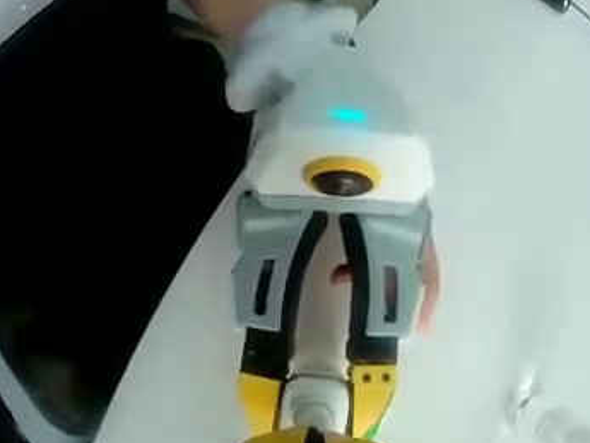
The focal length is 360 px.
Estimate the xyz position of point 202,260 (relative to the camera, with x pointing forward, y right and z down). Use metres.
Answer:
(0.247, -0.065, 0.027)

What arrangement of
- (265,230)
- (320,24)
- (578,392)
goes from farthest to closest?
1. (578,392)
2. (265,230)
3. (320,24)

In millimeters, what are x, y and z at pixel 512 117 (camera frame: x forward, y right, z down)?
(262, 182, -94)

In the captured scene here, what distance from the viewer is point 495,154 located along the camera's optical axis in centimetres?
25.5

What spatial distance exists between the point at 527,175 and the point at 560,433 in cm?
19.8

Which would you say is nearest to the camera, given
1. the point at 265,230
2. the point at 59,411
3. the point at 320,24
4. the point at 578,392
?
the point at 320,24

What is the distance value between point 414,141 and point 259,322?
0.106 meters

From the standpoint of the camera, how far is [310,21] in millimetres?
124

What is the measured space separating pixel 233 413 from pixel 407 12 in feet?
1.209

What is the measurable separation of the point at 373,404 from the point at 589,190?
0.268 metres

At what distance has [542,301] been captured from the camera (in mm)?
225

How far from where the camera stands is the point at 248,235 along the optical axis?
17.5 centimetres

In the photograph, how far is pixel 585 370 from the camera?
0.683 ft

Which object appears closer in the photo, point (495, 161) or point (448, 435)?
point (448, 435)

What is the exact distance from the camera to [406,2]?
0.296 meters

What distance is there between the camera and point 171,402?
226 mm

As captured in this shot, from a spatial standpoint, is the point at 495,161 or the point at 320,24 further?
the point at 495,161

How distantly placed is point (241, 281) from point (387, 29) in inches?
10.10

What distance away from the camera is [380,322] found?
0.158m

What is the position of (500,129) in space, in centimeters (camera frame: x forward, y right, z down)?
(25.9, 16.6, -8.1)

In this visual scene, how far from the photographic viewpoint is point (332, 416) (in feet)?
0.436

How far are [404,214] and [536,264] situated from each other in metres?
0.153

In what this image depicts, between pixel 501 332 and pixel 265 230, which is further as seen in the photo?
pixel 501 332
